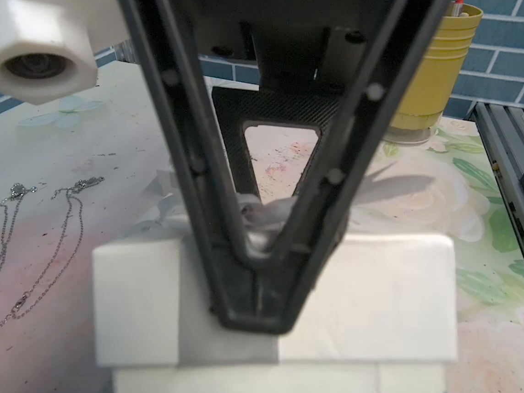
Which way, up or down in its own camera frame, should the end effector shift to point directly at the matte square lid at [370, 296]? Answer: up
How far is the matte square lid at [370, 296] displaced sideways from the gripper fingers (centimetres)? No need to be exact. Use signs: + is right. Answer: 2
